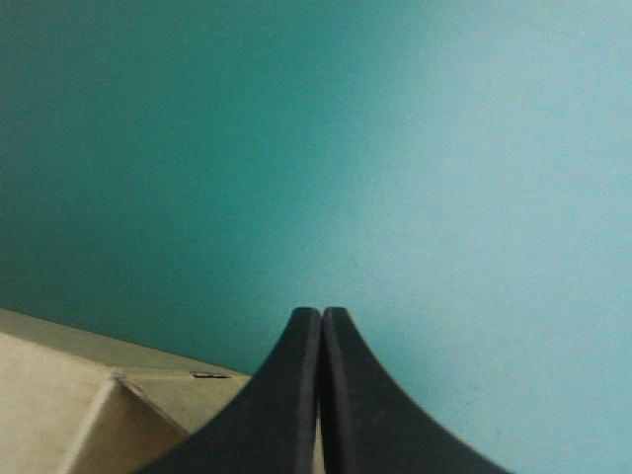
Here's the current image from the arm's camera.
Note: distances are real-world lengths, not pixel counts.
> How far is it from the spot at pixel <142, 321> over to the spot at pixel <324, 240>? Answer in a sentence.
The distance separating the spot at pixel <142, 321> and the spot at pixel <324, 240> is roughly 5.4 in.
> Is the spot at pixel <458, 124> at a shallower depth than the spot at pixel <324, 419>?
no
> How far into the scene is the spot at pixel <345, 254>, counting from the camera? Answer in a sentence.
From the viewpoint of this photo, the spot at pixel <345, 254> is 13.1 in away.
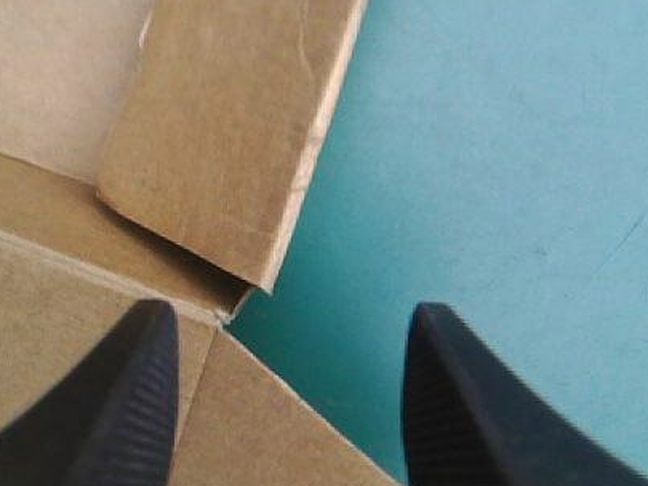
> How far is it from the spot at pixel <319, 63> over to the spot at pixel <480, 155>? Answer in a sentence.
The distance separating the spot at pixel <319, 63> and the spot at pixel <480, 155> is roughly 4.6 in.
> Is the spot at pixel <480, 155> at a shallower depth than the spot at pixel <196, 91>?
no
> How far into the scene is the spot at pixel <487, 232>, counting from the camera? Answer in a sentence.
From the viewpoint of this photo, the spot at pixel <487, 232> is 12.5 in away.
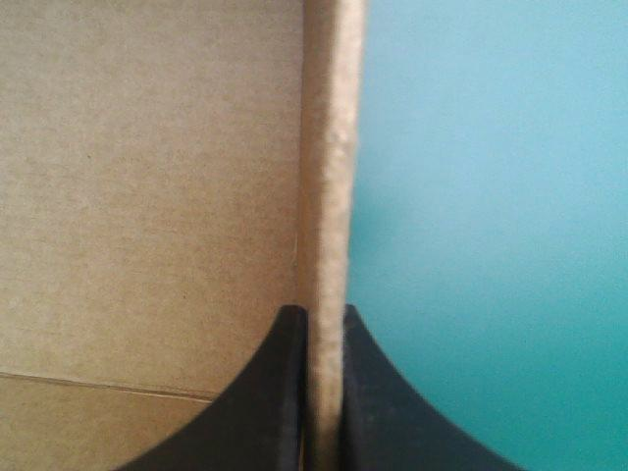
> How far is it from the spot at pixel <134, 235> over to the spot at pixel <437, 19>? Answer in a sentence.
The distance separating the spot at pixel <134, 235> and the spot at pixel <437, 19> is roughly 6.1 in.
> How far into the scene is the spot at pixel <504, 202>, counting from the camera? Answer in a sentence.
From the viewpoint of this photo, the spot at pixel <504, 202> is 8.7 in away.
